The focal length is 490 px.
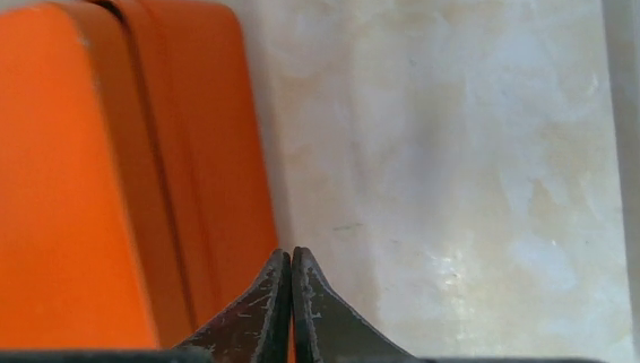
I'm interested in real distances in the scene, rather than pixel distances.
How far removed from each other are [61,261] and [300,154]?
9.6 cm

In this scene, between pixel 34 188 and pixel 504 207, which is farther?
pixel 504 207

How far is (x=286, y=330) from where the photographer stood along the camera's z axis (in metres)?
0.10

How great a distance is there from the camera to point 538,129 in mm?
167

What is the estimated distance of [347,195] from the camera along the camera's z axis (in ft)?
0.65

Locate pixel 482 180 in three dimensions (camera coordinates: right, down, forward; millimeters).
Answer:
(58, 0, 177)

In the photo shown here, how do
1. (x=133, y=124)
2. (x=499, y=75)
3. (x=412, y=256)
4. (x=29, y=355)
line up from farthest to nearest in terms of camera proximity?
(x=412, y=256)
(x=499, y=75)
(x=133, y=124)
(x=29, y=355)

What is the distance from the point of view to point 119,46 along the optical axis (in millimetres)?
140

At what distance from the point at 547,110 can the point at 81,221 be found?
15.4 cm

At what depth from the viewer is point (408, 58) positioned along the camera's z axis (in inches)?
6.95

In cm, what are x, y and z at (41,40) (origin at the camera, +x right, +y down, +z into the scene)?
(-7.8, -4.0, 13.5)

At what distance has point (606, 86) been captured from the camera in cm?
15.7

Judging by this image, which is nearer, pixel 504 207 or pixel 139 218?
pixel 139 218

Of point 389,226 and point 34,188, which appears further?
point 389,226

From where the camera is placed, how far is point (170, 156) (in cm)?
15.6

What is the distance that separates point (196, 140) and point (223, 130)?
0.055ft

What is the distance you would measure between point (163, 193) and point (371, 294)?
0.10 metres

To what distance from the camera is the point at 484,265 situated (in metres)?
0.18

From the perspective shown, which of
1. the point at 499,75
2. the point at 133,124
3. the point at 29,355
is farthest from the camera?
the point at 499,75

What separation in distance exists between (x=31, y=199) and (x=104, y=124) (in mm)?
43

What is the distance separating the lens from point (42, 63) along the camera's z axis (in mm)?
137

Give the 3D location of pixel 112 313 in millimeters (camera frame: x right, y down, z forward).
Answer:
(-66, 42, 153)

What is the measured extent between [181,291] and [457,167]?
0.348 feet
